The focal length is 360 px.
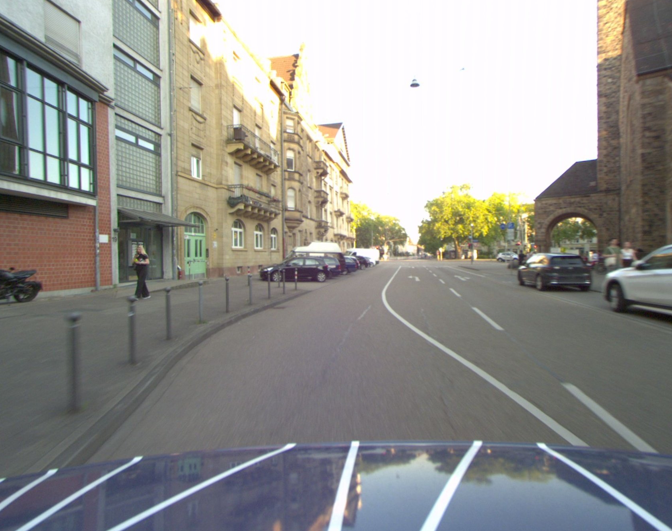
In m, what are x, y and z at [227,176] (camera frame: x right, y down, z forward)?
(-6.48, -5.41, 22.25)

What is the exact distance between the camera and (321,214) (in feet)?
153

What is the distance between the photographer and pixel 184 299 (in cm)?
1281

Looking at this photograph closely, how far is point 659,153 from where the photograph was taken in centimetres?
1776

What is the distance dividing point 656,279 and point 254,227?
74.8 ft

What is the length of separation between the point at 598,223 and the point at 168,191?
117 ft

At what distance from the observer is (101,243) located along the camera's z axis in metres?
14.0

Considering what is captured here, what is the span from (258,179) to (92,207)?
14.9m

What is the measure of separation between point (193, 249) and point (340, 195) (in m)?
41.5

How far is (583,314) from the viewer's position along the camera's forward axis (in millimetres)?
8677

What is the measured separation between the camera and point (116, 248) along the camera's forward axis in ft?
47.9

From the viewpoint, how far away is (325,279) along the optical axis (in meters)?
21.3

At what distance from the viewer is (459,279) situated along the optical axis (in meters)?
21.5

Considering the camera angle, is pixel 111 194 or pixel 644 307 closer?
pixel 644 307

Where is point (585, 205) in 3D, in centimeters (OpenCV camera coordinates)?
(2360, -564, 3281)

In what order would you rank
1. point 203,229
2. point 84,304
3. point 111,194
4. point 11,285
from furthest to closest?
point 203,229, point 111,194, point 84,304, point 11,285

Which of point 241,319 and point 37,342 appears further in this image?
point 241,319

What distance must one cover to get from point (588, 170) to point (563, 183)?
2652mm

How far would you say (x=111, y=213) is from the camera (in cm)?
1442

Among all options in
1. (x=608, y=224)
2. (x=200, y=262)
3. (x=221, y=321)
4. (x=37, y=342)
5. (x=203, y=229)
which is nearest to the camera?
(x=37, y=342)

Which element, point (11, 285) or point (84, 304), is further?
point (84, 304)

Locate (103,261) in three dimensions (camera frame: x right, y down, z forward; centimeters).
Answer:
(-863, -16, 1401)

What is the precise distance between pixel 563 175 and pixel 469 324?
35811mm
